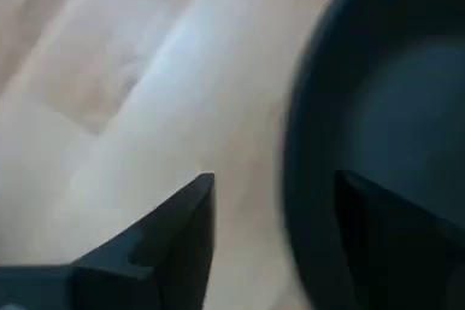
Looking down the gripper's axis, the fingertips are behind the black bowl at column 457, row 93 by 1.8 in.
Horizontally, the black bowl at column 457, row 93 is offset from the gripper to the right.
